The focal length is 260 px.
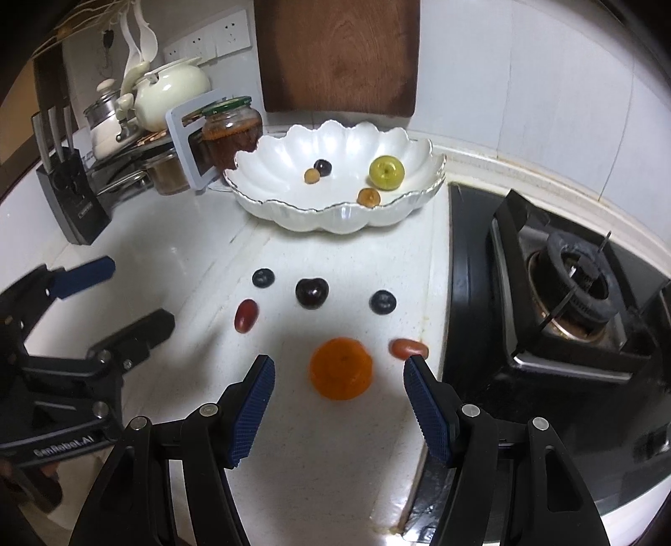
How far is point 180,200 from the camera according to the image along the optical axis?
0.393 meters

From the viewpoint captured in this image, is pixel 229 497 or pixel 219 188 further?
pixel 219 188

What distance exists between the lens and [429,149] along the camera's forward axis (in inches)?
12.27

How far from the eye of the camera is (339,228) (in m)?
0.250

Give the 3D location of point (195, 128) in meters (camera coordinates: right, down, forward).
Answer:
(-0.239, -0.267, 0.321)

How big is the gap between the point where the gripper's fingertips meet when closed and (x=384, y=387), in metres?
0.074

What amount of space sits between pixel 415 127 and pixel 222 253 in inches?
14.42

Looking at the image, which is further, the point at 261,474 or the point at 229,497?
the point at 261,474

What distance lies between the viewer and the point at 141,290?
0.848ft

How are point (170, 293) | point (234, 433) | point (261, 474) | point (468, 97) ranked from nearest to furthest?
point (234, 433) < point (261, 474) < point (170, 293) < point (468, 97)

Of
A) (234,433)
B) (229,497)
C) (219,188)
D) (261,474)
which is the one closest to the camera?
(229,497)

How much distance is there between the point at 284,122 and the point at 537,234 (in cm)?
47.8

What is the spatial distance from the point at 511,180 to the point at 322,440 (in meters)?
0.475

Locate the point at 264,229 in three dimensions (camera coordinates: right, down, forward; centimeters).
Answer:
(-9.3, -7.5, 30.9)

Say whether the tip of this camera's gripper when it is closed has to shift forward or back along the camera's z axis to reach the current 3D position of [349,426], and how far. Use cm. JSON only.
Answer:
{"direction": "forward", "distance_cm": 3.7}

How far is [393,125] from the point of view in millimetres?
375

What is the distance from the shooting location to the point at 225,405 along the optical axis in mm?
77

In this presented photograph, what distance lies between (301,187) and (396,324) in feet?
0.801

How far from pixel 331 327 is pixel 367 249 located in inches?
3.98

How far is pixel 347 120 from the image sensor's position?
39.1cm

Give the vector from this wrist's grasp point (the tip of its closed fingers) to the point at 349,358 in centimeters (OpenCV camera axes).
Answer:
(0.6, 0.9, 3.5)

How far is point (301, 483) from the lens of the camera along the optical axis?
14.0cm

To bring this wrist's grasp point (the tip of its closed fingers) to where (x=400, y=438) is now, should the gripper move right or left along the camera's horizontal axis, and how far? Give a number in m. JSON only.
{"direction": "right", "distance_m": 0.042}

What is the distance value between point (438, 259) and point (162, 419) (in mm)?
312

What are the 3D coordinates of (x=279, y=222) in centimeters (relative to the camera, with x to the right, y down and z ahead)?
(-6.0, -6.7, 25.3)

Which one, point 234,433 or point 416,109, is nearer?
point 234,433

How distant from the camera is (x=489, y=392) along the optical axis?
0.166 metres
